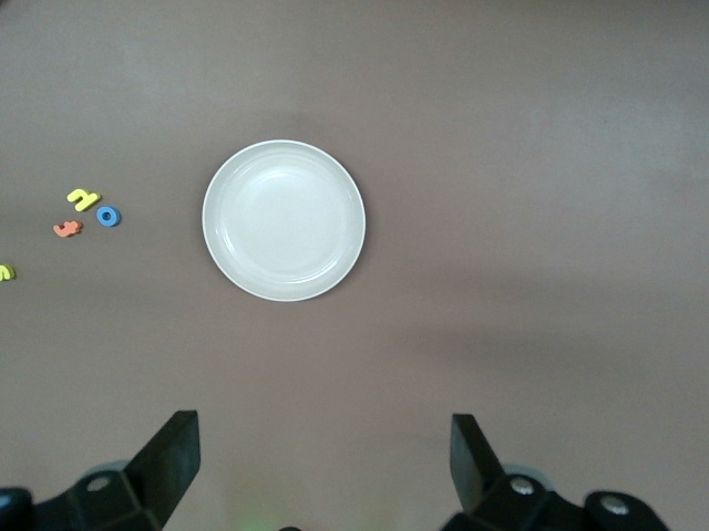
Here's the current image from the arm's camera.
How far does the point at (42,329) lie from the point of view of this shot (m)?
0.579 meters.
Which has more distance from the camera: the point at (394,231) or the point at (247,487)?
I'd go with the point at (247,487).
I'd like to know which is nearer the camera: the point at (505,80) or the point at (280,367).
Closer: the point at (505,80)
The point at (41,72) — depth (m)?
The point at (41,72) sits about 0.504 meters away.
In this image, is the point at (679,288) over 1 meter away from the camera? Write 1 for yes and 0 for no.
0
